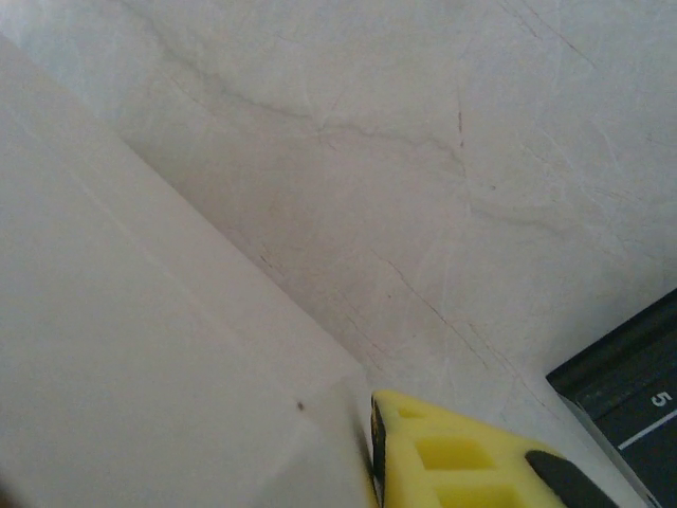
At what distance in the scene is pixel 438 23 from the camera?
7.92 inches

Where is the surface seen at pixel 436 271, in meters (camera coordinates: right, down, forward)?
(0.047, 0.007, 0.190)

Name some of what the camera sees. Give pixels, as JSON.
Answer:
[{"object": "box wall", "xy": [159, 370]}]

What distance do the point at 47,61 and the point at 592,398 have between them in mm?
339

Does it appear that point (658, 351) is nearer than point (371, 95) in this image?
Yes

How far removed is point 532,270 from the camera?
18.1 cm

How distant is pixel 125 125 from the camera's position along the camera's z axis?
240 millimetres

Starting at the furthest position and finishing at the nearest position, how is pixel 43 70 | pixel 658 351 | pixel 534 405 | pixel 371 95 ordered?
pixel 43 70
pixel 371 95
pixel 534 405
pixel 658 351

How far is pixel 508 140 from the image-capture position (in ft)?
0.618

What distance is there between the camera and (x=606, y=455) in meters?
0.167

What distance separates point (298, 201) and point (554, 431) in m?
0.154

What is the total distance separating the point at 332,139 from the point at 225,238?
75mm

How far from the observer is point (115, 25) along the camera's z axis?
24.8cm

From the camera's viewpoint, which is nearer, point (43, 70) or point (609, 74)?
point (609, 74)

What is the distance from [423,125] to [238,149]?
0.096 meters

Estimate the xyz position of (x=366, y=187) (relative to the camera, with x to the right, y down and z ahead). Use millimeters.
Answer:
(16, -33, 202)

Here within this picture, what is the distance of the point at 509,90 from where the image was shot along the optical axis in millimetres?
190

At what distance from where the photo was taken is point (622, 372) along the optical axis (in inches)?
5.31
